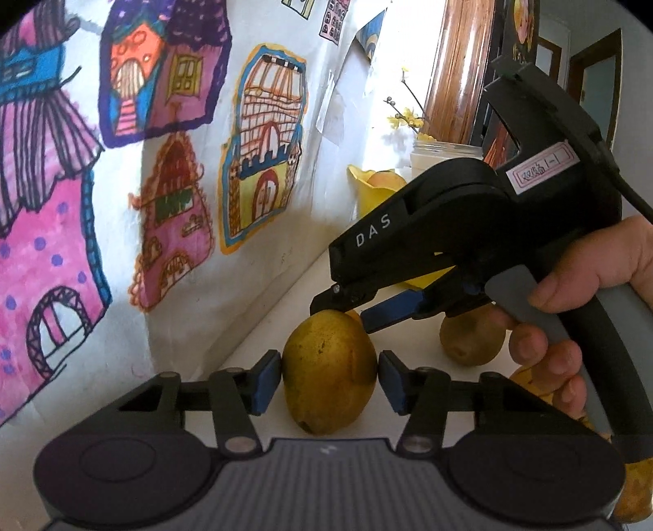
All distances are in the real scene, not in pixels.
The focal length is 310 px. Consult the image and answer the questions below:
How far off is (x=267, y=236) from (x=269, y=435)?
11.1 cm

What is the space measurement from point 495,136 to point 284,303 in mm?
789

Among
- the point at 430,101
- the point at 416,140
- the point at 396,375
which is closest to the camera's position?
the point at 396,375

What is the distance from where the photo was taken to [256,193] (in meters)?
0.144

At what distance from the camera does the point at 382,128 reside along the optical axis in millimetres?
328

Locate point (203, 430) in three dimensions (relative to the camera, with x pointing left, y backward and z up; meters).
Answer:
(0.067, -0.137, -0.077)

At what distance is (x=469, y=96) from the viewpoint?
1.089 ft

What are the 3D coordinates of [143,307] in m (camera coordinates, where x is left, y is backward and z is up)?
(0.061, -0.086, -0.007)

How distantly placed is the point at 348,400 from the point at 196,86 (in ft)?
0.453

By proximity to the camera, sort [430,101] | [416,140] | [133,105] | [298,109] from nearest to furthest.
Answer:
[133,105], [298,109], [416,140], [430,101]

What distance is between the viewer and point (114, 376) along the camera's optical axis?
78mm

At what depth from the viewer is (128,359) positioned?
83 mm

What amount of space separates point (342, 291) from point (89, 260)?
11.7 centimetres

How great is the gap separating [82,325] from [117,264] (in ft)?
0.068

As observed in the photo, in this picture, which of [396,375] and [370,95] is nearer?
[396,375]

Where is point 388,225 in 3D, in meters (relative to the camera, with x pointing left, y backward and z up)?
(-0.023, -0.115, 0.023)

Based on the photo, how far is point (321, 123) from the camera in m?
0.198

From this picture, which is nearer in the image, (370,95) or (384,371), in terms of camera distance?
(384,371)

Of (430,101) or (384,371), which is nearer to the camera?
(384,371)

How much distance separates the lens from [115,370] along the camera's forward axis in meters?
0.078

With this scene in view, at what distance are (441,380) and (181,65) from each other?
12.9 centimetres

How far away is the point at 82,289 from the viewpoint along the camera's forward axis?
0.202 feet

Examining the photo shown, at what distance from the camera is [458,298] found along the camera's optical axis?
170mm
